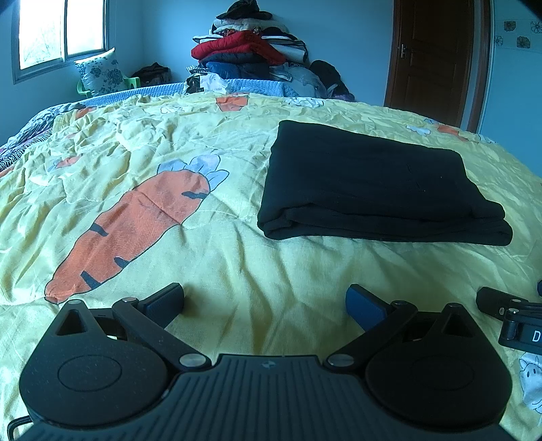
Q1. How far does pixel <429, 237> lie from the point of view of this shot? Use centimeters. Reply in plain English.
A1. Pixel <429, 237> is at a depth of 18.2 centimeters.

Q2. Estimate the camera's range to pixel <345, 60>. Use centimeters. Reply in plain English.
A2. Along the camera's viewing axis, pixel <345, 60> is 192.2 centimeters out.

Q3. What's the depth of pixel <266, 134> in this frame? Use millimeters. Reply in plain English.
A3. Pixel <266, 134> has a depth from the camera of 368 millimeters.

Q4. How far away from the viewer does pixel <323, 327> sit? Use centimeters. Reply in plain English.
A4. Along the camera's viewing axis, pixel <323, 327> is 12.9 centimeters out.

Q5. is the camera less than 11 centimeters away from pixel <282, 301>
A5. no

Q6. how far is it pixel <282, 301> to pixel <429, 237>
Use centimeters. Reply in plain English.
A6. The actual distance between pixel <282, 301> and pixel <429, 237> is close to 13.7 centimeters.

